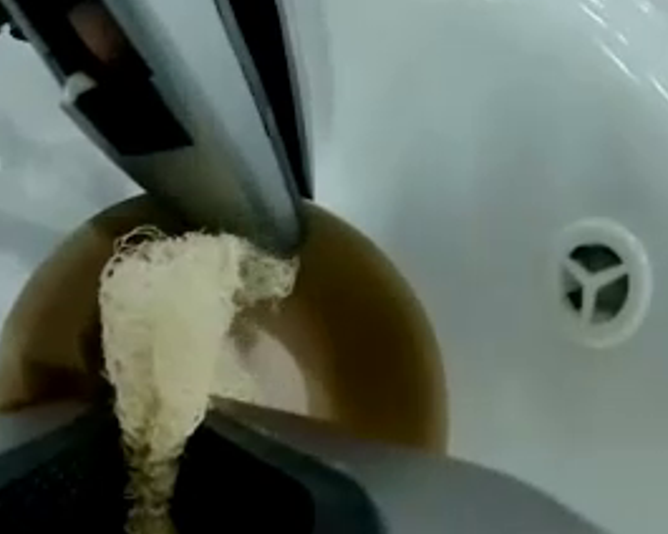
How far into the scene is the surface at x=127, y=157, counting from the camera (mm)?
approximately 72 millimeters
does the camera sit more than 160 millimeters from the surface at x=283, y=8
nope
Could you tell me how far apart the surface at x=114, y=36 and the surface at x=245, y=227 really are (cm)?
approximately 5.7 centimeters
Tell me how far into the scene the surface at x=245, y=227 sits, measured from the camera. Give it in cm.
approximately 9.7 centimeters
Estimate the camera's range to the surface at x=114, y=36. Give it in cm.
approximately 5.4 centimeters
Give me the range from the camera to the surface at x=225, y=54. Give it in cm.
approximately 6.8 centimeters
